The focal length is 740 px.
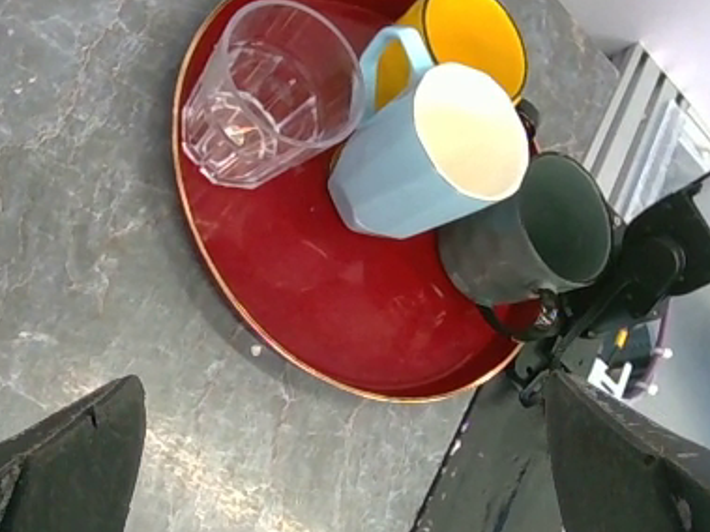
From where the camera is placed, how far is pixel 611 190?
0.665 metres

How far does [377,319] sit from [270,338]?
92 mm

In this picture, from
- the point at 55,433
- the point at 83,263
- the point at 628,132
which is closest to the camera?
the point at 55,433

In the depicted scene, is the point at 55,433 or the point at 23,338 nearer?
the point at 55,433

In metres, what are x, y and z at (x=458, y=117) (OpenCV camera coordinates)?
(0.057, -0.082, 0.410)

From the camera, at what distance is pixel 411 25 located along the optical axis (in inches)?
18.18

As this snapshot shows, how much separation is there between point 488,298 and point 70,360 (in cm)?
27.4

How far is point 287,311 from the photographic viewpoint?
44.6cm

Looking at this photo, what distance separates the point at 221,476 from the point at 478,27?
0.330 m

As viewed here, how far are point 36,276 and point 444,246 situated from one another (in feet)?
0.869

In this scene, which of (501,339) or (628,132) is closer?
(501,339)

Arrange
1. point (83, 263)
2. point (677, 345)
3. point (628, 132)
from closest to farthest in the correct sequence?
1. point (83, 263)
2. point (677, 345)
3. point (628, 132)

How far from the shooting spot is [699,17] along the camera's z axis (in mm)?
705

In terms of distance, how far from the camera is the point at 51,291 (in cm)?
38.1

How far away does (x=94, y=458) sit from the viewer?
0.385 feet

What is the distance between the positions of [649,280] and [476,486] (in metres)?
0.181

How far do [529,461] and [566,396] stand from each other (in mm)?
419

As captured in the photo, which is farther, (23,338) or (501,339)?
(501,339)

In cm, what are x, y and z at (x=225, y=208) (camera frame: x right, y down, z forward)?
(-7.8, -3.4, 44.3)

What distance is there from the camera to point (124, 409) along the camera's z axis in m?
0.133

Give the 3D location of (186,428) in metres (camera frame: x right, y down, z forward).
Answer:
(-0.093, 0.089, 0.400)

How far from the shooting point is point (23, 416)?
0.358 m

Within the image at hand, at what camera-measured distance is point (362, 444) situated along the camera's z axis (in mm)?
458
